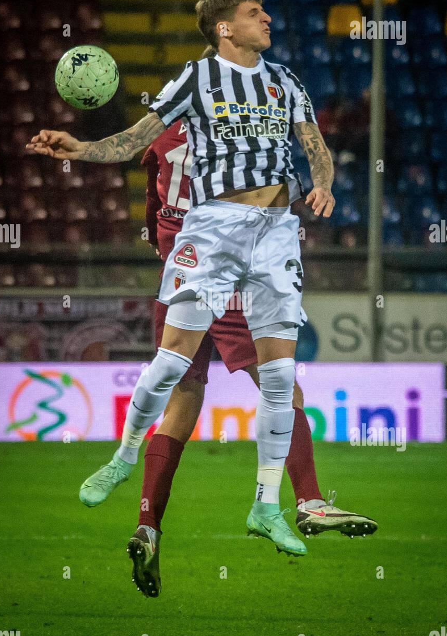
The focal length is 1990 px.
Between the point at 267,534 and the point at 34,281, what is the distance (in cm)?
951

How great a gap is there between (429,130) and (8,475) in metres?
7.15

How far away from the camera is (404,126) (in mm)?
17647

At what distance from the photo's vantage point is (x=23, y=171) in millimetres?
16990

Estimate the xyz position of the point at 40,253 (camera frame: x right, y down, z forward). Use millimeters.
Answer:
(-1413, -503, 15440)

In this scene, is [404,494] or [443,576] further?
[404,494]

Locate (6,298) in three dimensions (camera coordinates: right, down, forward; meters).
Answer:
(-1.61, -0.14, 14.72)

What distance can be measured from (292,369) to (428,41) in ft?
43.8

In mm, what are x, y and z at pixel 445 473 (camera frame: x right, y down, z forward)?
(1377, 963, 12355)

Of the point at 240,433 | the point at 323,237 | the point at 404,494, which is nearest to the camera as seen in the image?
the point at 404,494

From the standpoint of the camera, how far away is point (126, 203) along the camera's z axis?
16082 millimetres

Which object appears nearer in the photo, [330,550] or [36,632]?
[36,632]

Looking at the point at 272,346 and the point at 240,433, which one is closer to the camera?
the point at 272,346

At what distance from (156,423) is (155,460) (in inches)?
180

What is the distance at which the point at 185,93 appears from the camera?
19.6ft

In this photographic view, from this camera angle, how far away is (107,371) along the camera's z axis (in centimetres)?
1323

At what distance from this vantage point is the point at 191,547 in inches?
345

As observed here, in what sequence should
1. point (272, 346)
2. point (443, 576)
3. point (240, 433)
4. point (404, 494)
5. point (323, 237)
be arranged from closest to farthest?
point (272, 346) < point (443, 576) < point (404, 494) < point (240, 433) < point (323, 237)

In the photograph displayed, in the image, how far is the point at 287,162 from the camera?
605 cm

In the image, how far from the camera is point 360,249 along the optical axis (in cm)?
1566

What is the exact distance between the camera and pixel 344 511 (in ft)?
20.4

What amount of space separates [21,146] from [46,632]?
35.3 ft

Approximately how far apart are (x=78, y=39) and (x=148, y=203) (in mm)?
10965
